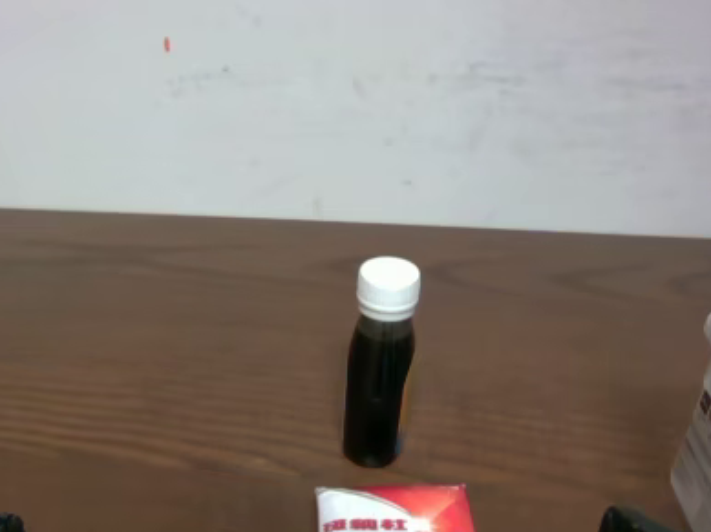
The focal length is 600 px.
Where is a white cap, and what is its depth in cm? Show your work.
Location: (390, 275)
Endpoints: (388, 256), (388, 320)
Apparent span = 320 - 256 = 64 px
Real span ≈ 3.2 cm
Depth = focal length × real span / apparent span = 600 × 3.2 / 64 = 30.0 cm
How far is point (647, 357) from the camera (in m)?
0.415
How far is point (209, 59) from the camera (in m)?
0.540
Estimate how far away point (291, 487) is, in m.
0.321
